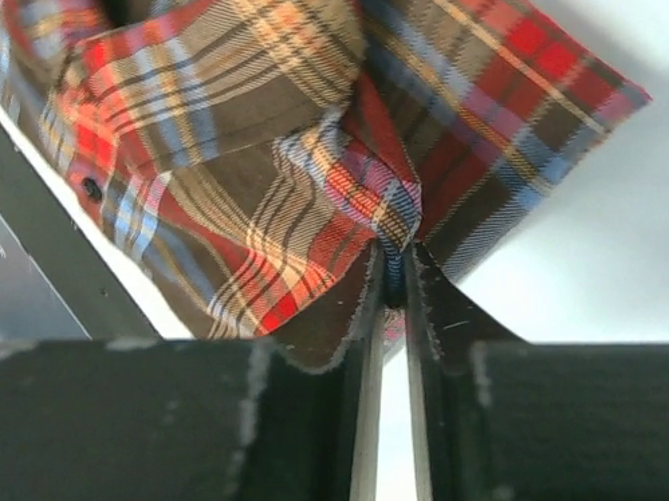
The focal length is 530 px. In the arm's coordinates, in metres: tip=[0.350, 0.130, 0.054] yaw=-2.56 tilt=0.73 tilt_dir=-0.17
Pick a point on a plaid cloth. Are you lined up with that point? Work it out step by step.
Plaid cloth: pixel (314, 85)
Where the gripper would land if it went straight down: (431, 210)
Error right in the picture ≈ -0.025 m
Error up in the picture ≈ 0.042 m
Picture right, in the arm's axes = (cos(yaw), sin(yaw)) = (cos(-2.56), sin(-2.56)) = (-0.836, -0.549)
Picture up, in the arm's axes = (-sin(yaw), cos(yaw)) = (0.549, -0.836)
Move = error right × picture right + error up × picture up = -0.025 × (-0.836, -0.549) + 0.042 × (0.549, -0.836) = (0.044, -0.021) m
New position = tip + move = (0.350, 0.130) + (0.044, -0.021) = (0.394, 0.109) m
Length of the move = √(0.044² + (-0.021)²) = 0.049 m
Lined up (within 0.02 m)? 0.049 ≥ 0.02, so no
